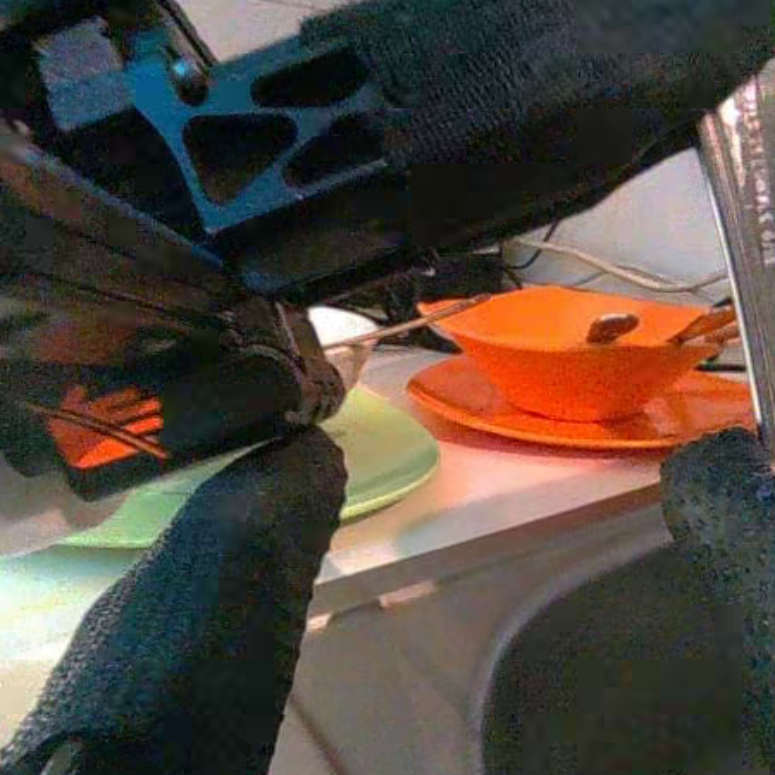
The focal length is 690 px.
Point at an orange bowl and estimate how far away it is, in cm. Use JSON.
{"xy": [632, 367], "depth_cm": 36.5}
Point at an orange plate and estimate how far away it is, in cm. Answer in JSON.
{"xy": [701, 403], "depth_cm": 40.1}
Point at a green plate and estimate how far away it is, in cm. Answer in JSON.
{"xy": [391, 455], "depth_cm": 31.8}
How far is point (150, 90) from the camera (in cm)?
7.1
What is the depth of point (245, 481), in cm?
8.6
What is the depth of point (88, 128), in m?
0.07
